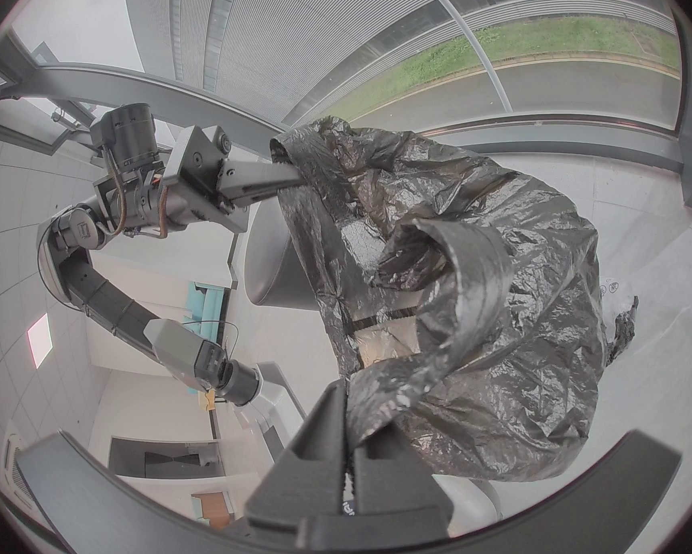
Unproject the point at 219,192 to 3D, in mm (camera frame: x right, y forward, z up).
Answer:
(-109, 154, 72)

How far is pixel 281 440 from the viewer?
1.025 ft

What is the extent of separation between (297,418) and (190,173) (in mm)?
398

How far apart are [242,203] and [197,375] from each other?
0.320m

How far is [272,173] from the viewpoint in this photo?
0.490 feet

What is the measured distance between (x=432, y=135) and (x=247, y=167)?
72.3 cm

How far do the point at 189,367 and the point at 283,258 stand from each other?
259mm

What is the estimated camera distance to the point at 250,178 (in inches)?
5.87

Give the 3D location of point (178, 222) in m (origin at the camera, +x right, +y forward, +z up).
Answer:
(-0.166, 0.168, 0.052)

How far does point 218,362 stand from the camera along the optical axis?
345 mm

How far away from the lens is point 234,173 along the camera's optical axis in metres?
0.149

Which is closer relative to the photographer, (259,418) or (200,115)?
(259,418)

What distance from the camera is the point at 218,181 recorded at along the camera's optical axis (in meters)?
0.151

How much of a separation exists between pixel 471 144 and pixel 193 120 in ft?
3.677

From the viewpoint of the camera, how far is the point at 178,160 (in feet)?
0.348

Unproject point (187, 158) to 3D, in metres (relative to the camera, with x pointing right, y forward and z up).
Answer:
(-0.113, 0.112, 0.082)

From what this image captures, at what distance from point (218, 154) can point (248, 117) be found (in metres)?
0.982

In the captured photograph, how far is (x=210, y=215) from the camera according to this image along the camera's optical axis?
0.549 feet

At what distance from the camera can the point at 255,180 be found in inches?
5.87
